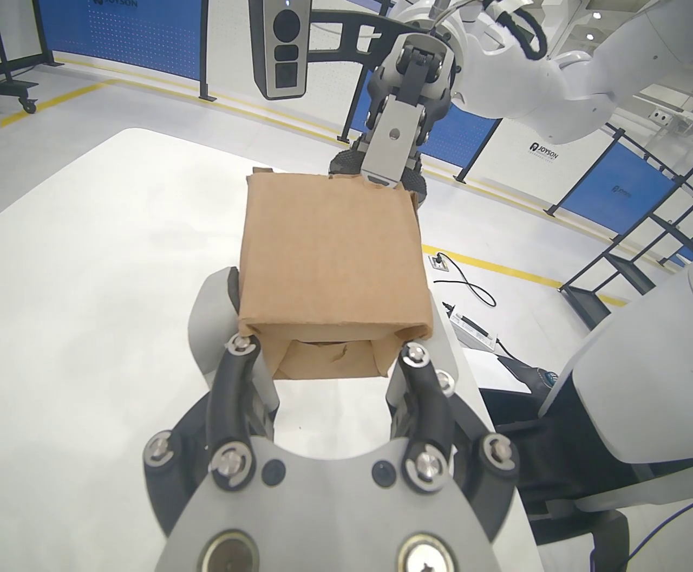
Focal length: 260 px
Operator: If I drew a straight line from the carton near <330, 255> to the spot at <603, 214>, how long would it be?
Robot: 501.6 centimeters
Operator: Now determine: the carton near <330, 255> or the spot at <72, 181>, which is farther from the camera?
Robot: the spot at <72, 181>
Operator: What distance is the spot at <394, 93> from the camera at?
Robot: 14.9 centimeters
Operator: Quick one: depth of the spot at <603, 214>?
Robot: 328.9 centimeters
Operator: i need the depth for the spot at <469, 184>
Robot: 308.9 centimeters
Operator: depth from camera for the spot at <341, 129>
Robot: 270.3 centimeters
